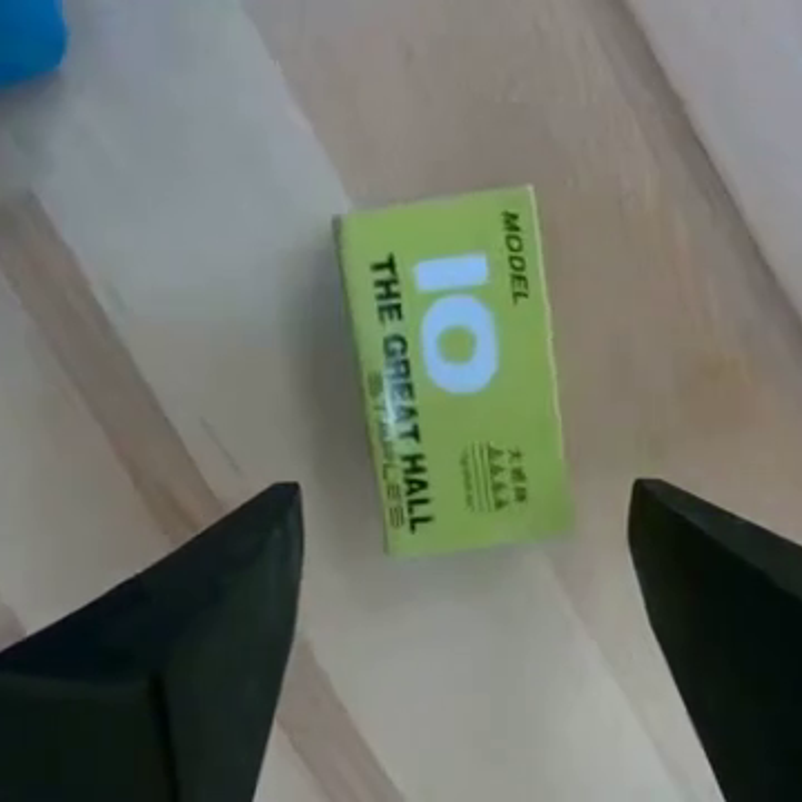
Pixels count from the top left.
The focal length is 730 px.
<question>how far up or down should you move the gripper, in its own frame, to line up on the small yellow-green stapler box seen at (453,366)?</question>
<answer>Up by 22 mm</answer>
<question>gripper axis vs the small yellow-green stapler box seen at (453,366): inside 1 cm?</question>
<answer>Nope</answer>
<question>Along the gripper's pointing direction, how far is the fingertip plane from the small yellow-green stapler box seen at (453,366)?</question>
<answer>5 mm</answer>
